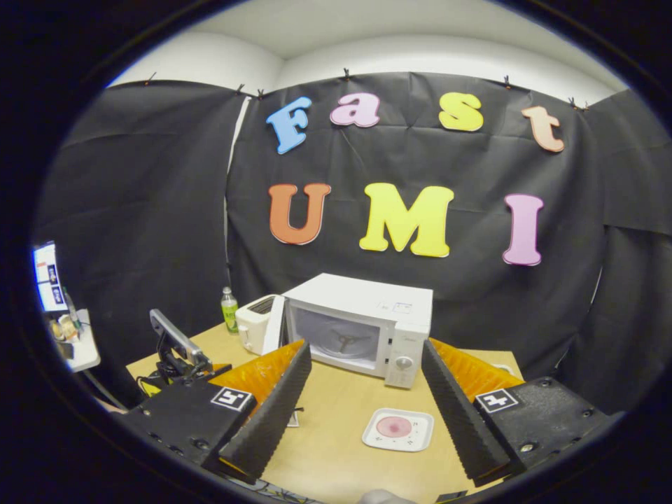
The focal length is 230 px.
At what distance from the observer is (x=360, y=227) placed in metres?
0.91

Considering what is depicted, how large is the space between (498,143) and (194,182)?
134.4 centimetres

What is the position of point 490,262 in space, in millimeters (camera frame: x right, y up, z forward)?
(594, -42, 719)

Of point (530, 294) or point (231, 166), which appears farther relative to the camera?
point (231, 166)

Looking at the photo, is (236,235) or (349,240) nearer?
(349,240)

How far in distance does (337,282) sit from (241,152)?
2.801ft

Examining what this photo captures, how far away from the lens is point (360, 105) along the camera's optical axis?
824mm

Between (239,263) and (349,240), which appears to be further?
(239,263)

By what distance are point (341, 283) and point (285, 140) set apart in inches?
29.87

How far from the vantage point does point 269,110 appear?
90.9cm

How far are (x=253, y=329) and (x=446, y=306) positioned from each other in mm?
726

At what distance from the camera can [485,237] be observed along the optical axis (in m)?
0.72

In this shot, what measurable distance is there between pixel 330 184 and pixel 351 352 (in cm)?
72.4

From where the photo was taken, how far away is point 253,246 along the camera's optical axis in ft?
3.31

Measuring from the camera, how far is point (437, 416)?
36.7cm

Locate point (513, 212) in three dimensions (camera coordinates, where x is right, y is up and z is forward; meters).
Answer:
(0.686, 0.185, 0.663)

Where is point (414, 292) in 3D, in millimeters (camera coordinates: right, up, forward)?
(244, -146, 659)

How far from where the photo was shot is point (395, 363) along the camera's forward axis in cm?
48.1

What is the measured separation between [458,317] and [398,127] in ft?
3.15

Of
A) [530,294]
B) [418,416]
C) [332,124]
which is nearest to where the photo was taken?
[418,416]

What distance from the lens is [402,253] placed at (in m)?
0.87

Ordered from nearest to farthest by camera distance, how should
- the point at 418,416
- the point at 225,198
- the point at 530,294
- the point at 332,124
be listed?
the point at 418,416 → the point at 530,294 → the point at 332,124 → the point at 225,198

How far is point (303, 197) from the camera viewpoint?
3.140ft
